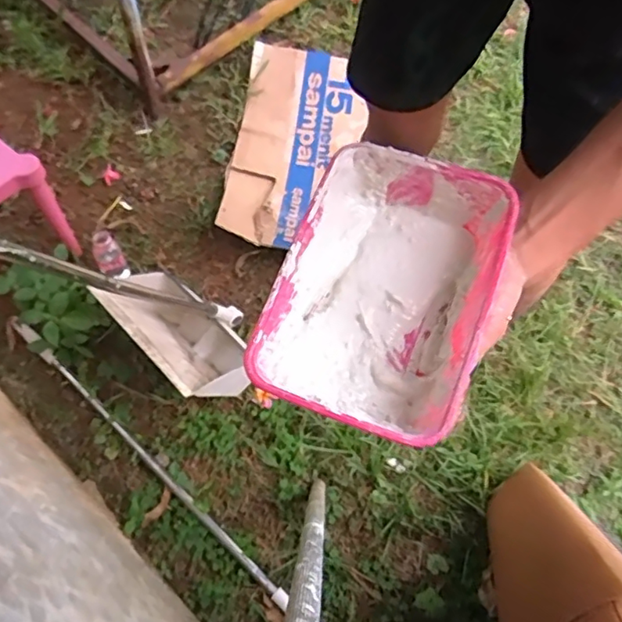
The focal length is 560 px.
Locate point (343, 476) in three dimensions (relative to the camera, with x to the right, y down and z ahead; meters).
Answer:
(0.053, 0.279, 0.940)

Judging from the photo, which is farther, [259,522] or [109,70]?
[109,70]

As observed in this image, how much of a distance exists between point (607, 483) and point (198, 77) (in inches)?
46.97

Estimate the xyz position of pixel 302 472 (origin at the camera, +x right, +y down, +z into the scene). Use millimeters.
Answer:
(-16, 271, 928)

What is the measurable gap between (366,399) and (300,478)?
2.048ft

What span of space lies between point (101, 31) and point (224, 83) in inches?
13.76

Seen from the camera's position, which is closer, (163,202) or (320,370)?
(320,370)

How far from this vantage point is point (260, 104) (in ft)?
4.228

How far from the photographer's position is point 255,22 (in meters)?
1.350

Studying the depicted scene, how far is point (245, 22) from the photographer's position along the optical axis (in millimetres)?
1337

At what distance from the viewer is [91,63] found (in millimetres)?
1316

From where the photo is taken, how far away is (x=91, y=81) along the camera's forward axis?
1.292 metres

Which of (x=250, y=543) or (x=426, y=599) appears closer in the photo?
(x=426, y=599)

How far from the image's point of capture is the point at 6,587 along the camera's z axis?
1.236ft

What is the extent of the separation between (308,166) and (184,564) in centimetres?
83.1

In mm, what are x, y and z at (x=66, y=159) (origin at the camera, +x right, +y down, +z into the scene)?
(-545, -337, 1221)

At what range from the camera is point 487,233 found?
0.362 meters

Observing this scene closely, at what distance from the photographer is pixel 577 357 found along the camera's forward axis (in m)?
1.032

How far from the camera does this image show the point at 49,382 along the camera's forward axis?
39.52 inches

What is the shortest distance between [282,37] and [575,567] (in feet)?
4.298

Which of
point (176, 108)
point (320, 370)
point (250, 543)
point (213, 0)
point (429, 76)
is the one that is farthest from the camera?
point (213, 0)

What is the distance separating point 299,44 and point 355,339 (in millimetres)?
1235

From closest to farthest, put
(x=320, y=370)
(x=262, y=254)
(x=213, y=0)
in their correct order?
(x=320, y=370)
(x=262, y=254)
(x=213, y=0)
